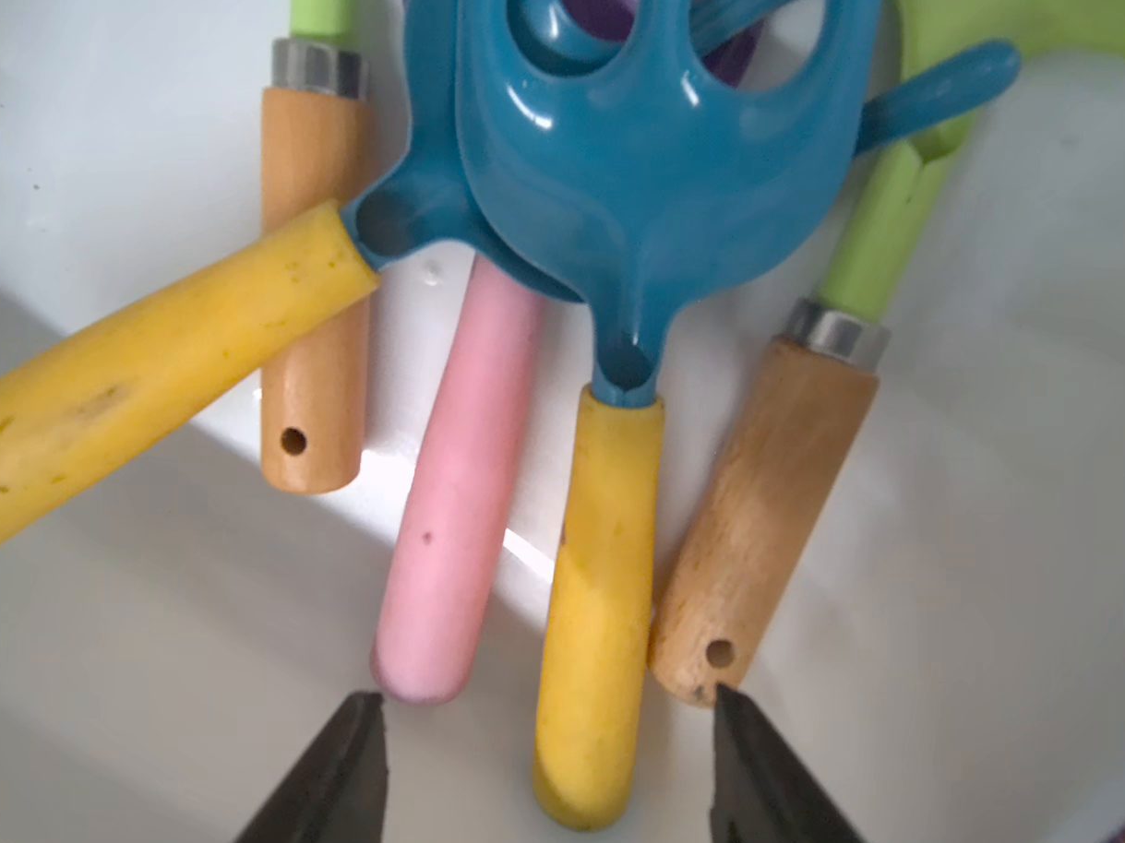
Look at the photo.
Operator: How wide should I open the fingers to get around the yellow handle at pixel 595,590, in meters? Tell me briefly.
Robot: Around 0.022 meters, I'd say.
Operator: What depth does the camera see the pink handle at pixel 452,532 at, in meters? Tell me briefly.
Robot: 0.136 meters, roughly.
